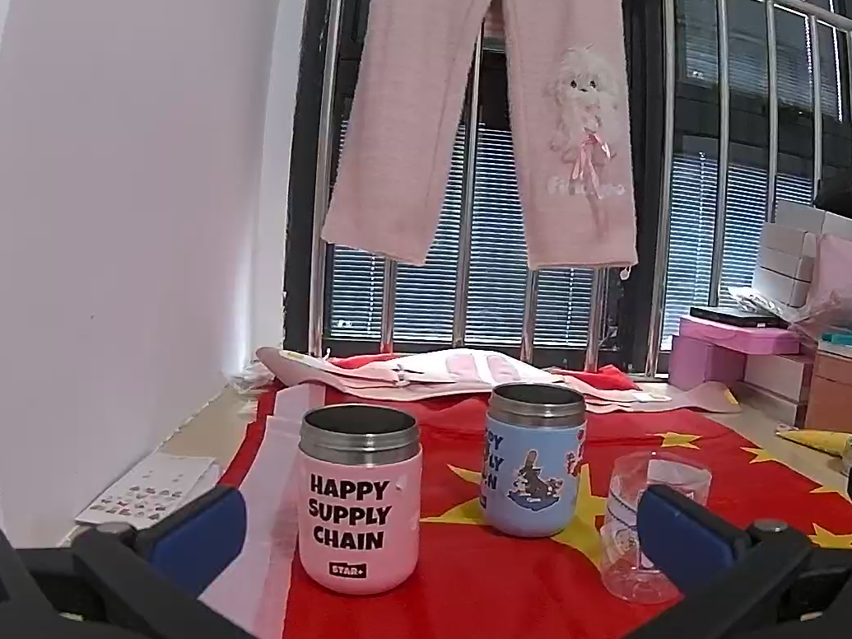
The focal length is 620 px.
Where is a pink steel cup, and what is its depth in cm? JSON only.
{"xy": [360, 499], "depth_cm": 36.7}
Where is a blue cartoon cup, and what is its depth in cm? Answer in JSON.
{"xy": [533, 460], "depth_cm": 47.0}
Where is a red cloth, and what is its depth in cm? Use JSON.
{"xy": [511, 598], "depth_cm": 39.4}
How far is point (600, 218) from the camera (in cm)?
104.2
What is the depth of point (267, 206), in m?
1.153
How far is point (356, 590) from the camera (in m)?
0.378
